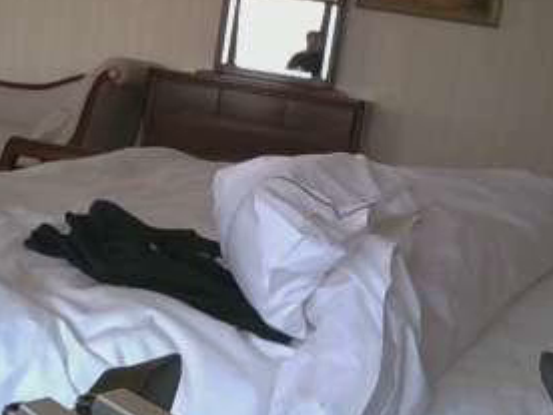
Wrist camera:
**Question:** Which one's further back, the spot at pixel 207,11 or the T-shirt @ 151,259?
**Answer:** The spot at pixel 207,11.

**Question:** Compare the depth of the spot at pixel 247,51 and the spot at pixel 245,223. Which is farther?
**Answer:** The spot at pixel 247,51.

**Question:** Which one is less deep in the scene, the spot at pixel 465,131 or the spot at pixel 337,205?
**Answer:** The spot at pixel 337,205.

**Question:** depth of the spot at pixel 7,75
**Answer:** About 4.59 metres.

**Question:** the depth at the spot at pixel 19,25?
**Answer:** About 4.54 metres.

